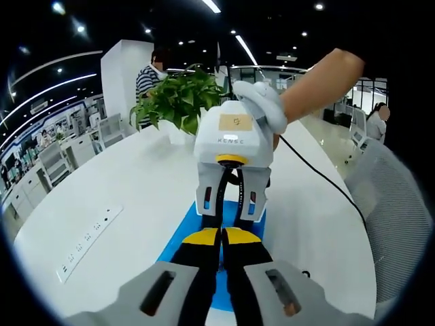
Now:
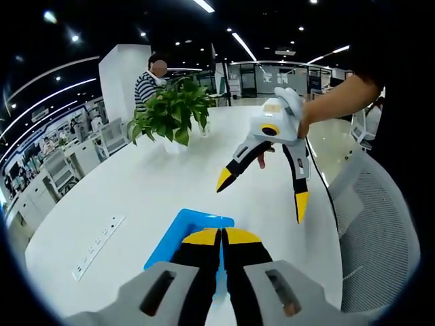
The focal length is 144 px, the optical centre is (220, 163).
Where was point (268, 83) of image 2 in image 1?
hidden
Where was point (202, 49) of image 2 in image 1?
[204, 51]
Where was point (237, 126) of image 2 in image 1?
hidden
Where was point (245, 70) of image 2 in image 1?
[245, 75]
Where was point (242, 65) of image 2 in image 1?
[242, 69]
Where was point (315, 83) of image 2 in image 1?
hidden
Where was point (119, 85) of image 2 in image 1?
[120, 81]
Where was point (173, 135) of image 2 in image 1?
[181, 123]
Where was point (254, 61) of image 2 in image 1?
[255, 65]
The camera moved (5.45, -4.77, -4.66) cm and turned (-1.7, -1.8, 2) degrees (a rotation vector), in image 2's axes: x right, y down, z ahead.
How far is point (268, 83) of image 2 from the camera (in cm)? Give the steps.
In image 1: hidden, so can't triangulate
Depth ≈ 525.9 cm
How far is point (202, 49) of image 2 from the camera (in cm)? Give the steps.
In image 1: (204, 51)
Lens distortion: too large to triangulate
Depth ≈ 383.4 cm
